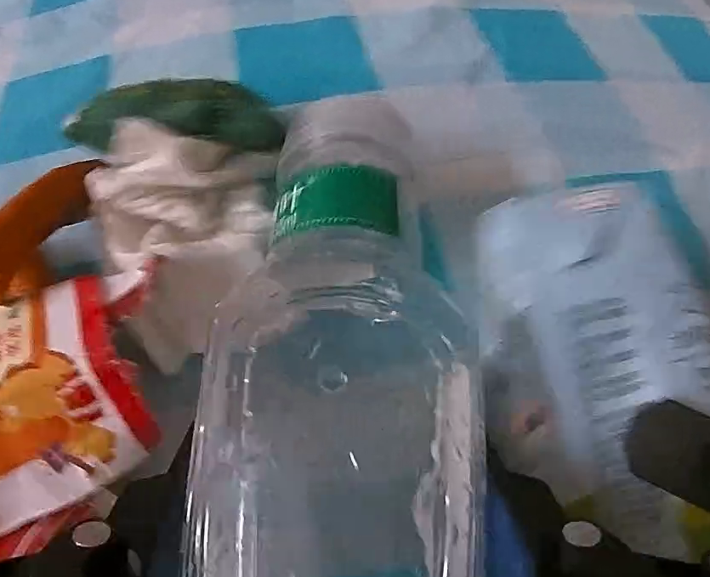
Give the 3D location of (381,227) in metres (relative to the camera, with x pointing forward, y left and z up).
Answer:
(0.114, -0.006, 0.013)

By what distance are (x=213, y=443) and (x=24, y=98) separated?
0.650 ft

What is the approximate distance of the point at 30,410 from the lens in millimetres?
105

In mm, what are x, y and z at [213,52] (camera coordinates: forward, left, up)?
(204, 60, 102)

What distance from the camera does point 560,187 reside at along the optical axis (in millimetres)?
182

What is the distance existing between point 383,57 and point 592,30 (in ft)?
0.393

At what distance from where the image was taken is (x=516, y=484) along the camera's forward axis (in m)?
0.091

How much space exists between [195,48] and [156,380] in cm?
14.7

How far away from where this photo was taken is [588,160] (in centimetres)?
18.9

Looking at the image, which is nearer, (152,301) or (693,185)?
(152,301)

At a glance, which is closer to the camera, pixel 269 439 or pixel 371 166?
pixel 269 439

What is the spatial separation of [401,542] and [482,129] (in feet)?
0.522

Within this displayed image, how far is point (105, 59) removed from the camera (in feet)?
0.657

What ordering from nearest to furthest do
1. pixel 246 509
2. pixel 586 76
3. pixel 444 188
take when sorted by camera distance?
pixel 246 509, pixel 444 188, pixel 586 76

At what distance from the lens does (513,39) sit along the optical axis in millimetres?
219

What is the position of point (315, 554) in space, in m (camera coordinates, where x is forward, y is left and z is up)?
(0.074, 0.006, -0.041)

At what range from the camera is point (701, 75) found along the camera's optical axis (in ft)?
0.735

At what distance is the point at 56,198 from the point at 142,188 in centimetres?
3.0

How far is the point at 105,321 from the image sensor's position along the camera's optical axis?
0.116 meters

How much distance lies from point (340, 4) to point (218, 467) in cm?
21.8

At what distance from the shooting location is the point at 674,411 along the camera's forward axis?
0.320ft

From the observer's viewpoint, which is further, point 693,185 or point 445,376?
point 693,185

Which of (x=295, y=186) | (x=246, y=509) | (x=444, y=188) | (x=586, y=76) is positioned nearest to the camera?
(x=246, y=509)
